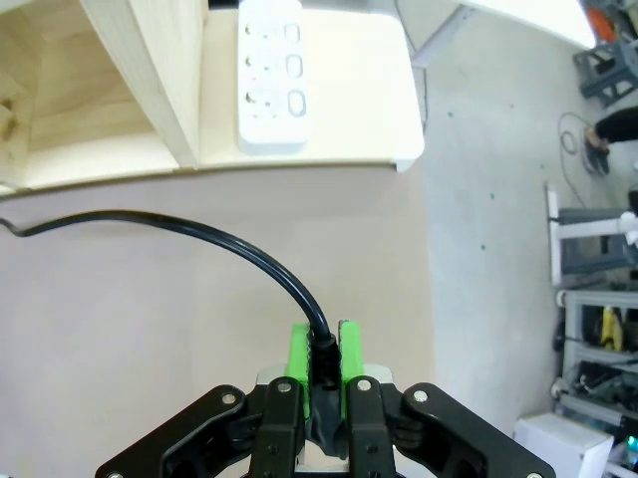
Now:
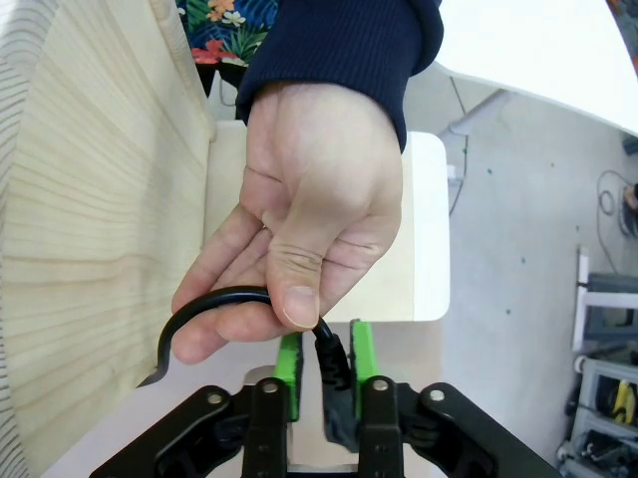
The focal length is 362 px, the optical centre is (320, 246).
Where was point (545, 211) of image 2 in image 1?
[509, 150]
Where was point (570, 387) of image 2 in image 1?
[555, 323]
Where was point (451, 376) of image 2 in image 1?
[434, 314]
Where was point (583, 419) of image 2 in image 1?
[572, 352]
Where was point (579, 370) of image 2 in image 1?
[561, 304]
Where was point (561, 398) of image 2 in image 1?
[547, 335]
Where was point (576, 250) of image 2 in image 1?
[544, 186]
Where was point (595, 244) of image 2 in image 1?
[562, 182]
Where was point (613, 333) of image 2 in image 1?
[591, 262]
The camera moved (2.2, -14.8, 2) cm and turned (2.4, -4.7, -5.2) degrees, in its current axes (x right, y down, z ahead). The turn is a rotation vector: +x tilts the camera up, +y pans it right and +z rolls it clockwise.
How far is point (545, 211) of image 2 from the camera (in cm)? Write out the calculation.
In image 1: (509, 150)
Lens distortion: too large to triangulate
Depth: about 148.1 cm
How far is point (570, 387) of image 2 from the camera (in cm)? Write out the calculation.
In image 1: (555, 323)
Lens distortion: too large to triangulate
Depth: about 143.4 cm
